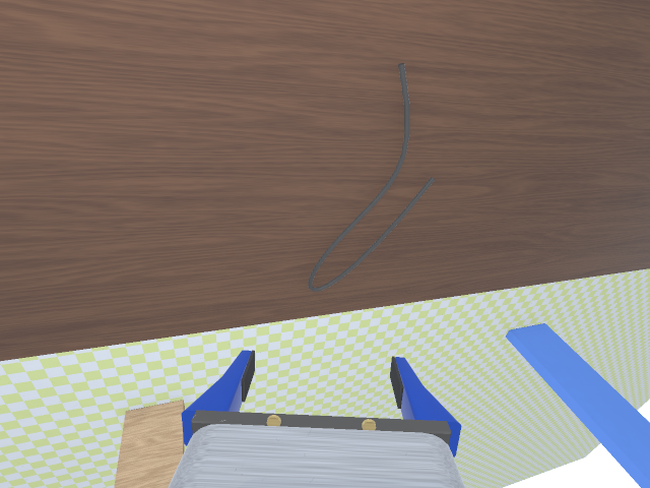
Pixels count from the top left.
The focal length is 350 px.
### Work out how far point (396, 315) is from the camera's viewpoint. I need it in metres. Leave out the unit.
1.66

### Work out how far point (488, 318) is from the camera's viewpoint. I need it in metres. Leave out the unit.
1.93

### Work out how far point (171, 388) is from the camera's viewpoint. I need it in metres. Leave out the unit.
1.48

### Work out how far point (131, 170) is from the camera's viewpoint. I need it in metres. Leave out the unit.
0.29

